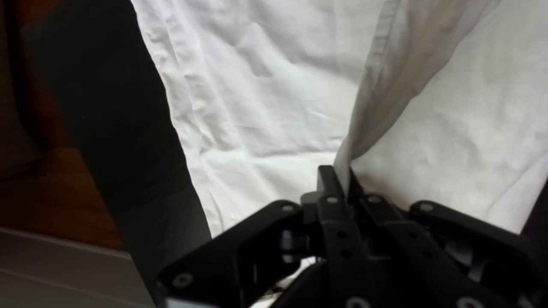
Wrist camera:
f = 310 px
Is it the point at x=450, y=102 or the point at x=7, y=226 that's farther from the camera? Tell me briefly.
Probably the point at x=7, y=226.
The point at x=427, y=16 is how far from the camera (metres)? Answer in a sentence.
It's about 0.186 meters away.
Quick one: depth of the point at x=531, y=85 (metres)? Tell me briefly.
Looks like 0.202 meters.
Tell me which of the point at x=133, y=25 and the point at x=85, y=291 sits nearer to the lens. Answer in a sentence.
The point at x=133, y=25 is closest.
Estimate the distance between the camera and the point at x=328, y=138. I need it in metres. Tell me briefly.
Depth: 0.266 meters.
In the actual world, the point at x=450, y=102 is how far from the point at x=427, y=16 (metres)? Tell me briefly.
About 0.063 meters, straight-line.
